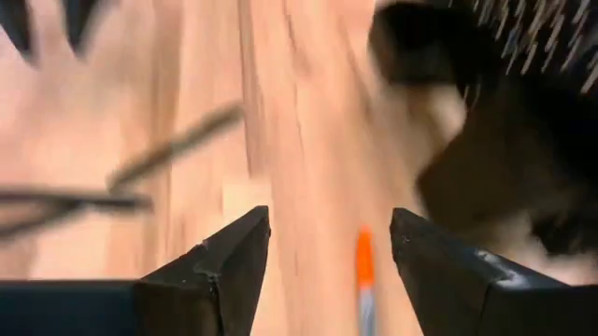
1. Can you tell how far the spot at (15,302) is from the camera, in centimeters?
3.5 centimeters
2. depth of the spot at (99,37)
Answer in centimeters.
35.0 centimeters
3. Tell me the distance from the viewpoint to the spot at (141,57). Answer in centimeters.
34.5 centimeters
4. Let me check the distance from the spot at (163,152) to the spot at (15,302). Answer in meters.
0.272 meters
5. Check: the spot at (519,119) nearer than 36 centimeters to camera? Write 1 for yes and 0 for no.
1
